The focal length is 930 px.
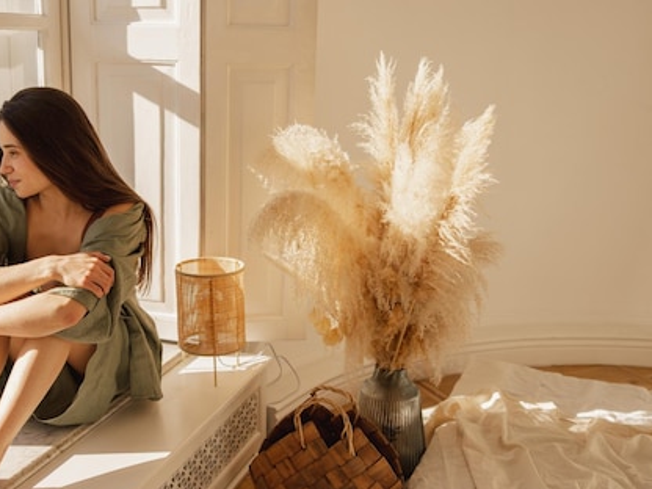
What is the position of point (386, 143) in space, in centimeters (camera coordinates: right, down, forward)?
(16, -27, 254)

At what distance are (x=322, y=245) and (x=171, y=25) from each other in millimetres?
828

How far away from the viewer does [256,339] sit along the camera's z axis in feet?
9.93

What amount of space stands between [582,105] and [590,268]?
66 cm

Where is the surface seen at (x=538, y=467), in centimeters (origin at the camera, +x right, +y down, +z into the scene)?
(60, 64, 267)

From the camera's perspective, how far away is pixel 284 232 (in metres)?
2.42

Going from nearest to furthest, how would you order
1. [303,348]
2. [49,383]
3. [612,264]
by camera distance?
[49,383] < [303,348] < [612,264]

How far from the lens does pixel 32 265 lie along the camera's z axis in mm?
2159

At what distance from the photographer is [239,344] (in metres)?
2.68

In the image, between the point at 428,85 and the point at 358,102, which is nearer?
the point at 428,85

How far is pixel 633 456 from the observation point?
2788mm

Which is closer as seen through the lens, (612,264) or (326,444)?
(326,444)

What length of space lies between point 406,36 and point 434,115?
1.09 m

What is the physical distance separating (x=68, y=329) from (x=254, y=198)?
91 cm

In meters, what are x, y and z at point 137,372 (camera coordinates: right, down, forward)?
(-0.50, 0.34, 2.44)

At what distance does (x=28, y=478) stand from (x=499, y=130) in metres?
2.26

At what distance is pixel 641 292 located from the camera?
3807 mm

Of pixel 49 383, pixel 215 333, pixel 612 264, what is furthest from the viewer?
pixel 612 264

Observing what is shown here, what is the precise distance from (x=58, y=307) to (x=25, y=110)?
50 centimetres

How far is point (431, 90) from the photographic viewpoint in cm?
244

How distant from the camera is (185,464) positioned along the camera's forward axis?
7.80 feet

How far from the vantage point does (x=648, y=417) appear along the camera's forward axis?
315cm

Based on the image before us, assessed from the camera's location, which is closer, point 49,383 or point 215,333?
point 49,383
